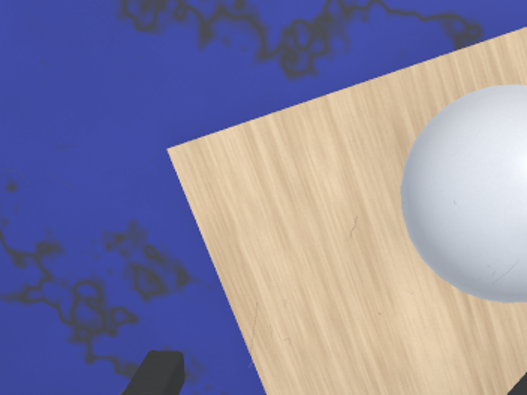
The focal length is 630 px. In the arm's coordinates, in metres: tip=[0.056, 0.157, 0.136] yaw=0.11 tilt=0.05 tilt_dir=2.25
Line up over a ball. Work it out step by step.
Ball: pixel (512, 193)
Where the gripper would land: (394, 231)
Gap right in the picture ≈ 0.025 m
Gap up in the picture ≈ 0.029 m
Picture right, in the arm's axes = (cos(yaw), sin(yaw)) = (cos(0.11), sin(0.11)) = (0.994, 0.110)
Picture up, in the arm's axes = (-sin(yaw), cos(yaw)) = (-0.110, 0.994)
Move = gap right * picture right + gap up * picture up = 0.025 * (0.994, 0.110) + 0.029 * (-0.110, 0.994) = (0.022, 0.032) m
New position = tip + move = (0.056, 0.157) + (0.022, 0.032) = (0.078, 0.189) m
Length of the move = sqrt(0.022^2 + 0.032^2) = 0.039 m
Lined up before moving (within 0.02 m)? 0.039 >= 0.02, so no
